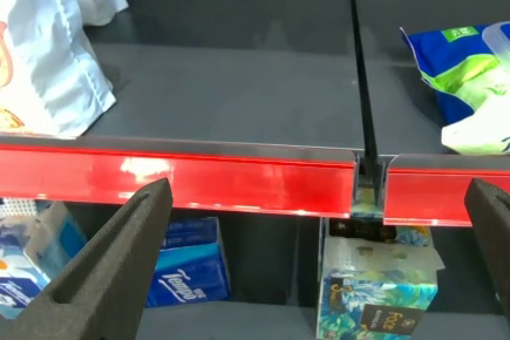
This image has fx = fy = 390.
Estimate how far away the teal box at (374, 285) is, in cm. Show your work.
Actual size ≈ 13.3 cm
Edges: (320, 282), (437, 289)
Apparent size = sqrt((437 - 320)^2 + (289 - 282)^2) = 117 px
Distance from the camera = focal length * actual size / apparent size = 390 * 13.3 / 117 = 44.3 cm
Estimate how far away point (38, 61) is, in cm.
21.3
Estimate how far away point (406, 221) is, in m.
0.252
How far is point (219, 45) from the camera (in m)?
0.348
